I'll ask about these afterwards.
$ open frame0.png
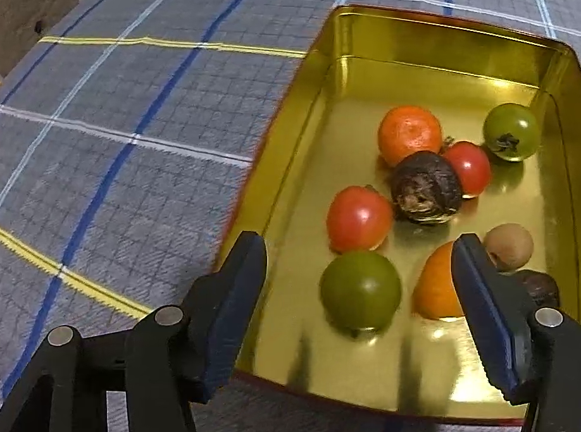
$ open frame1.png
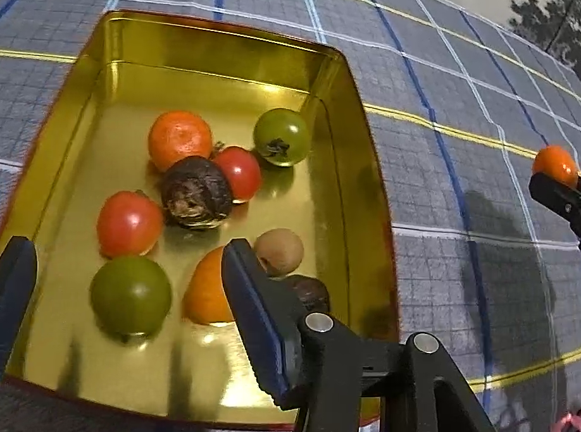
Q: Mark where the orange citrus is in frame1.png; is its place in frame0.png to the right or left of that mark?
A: right
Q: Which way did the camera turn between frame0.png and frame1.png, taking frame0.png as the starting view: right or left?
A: right
